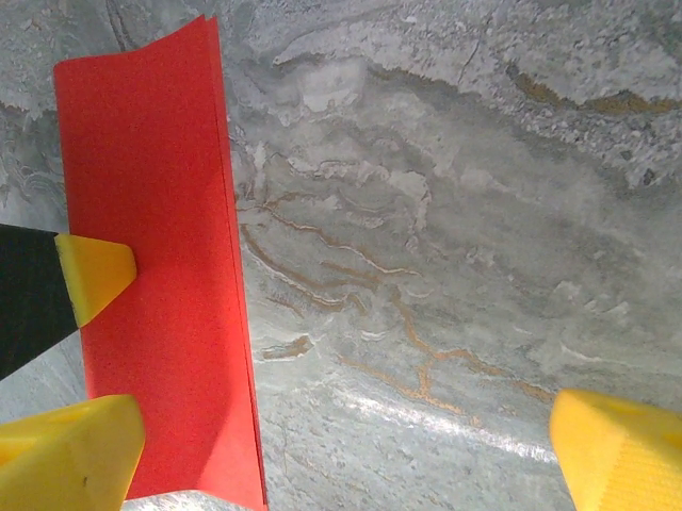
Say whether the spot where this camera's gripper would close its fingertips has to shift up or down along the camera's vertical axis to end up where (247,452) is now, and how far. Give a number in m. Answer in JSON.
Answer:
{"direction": "down", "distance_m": 0.044}

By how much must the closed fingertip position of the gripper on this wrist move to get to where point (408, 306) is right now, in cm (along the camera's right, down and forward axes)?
(1.9, -2.0, 3.2)

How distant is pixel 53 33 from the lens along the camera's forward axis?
22.8 cm

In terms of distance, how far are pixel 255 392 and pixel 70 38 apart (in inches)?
8.25

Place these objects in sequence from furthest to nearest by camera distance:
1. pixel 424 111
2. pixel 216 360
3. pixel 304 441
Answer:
pixel 216 360, pixel 304 441, pixel 424 111

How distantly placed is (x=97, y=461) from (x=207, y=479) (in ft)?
0.395

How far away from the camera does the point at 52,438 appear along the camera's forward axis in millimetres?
71

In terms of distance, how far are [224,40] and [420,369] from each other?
140mm

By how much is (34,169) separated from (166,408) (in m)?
0.174

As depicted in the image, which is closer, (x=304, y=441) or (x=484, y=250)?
(x=484, y=250)

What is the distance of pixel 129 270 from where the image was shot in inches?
7.14

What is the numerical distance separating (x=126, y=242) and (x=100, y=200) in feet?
0.095

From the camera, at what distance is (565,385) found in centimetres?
10.4

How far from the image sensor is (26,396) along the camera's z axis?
27.8cm

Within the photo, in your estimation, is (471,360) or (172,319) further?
(172,319)

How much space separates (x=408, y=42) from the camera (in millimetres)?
120

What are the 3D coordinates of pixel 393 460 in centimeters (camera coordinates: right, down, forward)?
(1.6, 6.5, 13.2)

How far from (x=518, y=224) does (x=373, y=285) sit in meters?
0.047

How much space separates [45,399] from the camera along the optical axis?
263 millimetres

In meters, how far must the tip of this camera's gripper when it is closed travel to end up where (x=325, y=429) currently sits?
0.058

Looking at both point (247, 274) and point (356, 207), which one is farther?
point (247, 274)

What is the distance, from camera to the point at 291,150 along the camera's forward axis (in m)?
0.145

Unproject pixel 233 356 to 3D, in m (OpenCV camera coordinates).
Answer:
(-0.044, 0.040, 0.168)

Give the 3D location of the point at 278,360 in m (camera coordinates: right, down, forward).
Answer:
(-0.024, 0.039, 0.155)

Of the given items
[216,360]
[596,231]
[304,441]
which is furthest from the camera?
[216,360]

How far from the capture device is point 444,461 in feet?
0.402

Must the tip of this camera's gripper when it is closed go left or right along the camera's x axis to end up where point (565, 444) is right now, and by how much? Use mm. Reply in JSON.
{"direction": "right", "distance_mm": 47}
